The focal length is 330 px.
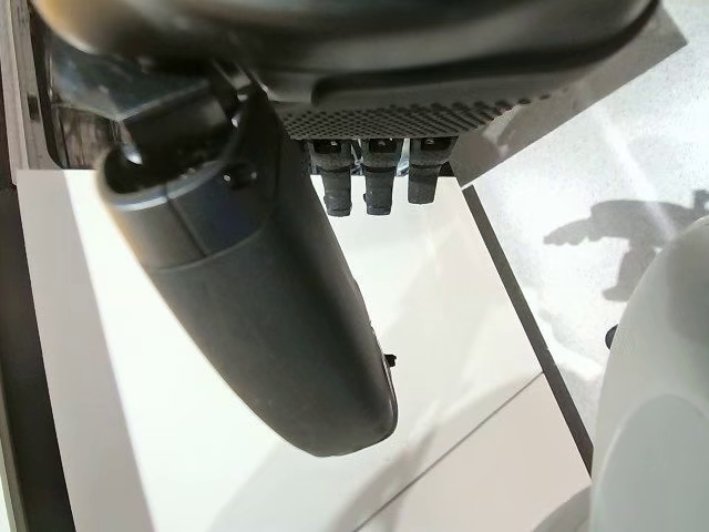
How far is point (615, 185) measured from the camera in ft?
2.334

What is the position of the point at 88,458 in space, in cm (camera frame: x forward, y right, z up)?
(25.7, -20.1, -14.0)

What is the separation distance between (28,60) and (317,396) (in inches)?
20.81

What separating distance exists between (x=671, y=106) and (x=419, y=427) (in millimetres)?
738

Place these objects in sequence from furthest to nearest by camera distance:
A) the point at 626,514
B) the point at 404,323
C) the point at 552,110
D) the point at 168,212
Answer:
the point at 552,110, the point at 404,323, the point at 626,514, the point at 168,212

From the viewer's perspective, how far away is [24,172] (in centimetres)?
31.3

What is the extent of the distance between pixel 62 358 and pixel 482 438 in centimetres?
56.1

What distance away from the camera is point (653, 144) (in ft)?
2.157

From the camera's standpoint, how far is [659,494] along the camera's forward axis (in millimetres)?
83

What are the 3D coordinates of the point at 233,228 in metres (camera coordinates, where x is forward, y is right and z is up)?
(0.052, -0.018, 0.007)

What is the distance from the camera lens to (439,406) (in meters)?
0.525

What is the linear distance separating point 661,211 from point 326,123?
0.838 metres

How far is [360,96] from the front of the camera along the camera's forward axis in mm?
62

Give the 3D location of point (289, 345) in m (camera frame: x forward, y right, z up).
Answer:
(0.065, -0.012, -0.014)

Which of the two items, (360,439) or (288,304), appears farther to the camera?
(360,439)

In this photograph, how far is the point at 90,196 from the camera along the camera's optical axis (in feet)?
1.127

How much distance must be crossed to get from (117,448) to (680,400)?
1.132 ft

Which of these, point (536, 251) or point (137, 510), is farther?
point (536, 251)

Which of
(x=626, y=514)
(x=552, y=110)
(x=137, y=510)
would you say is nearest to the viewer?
(x=626, y=514)

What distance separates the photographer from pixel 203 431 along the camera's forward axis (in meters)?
0.317

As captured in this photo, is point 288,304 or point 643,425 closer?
point 288,304

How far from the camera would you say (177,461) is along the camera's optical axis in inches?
11.59

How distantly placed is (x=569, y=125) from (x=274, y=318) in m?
0.919
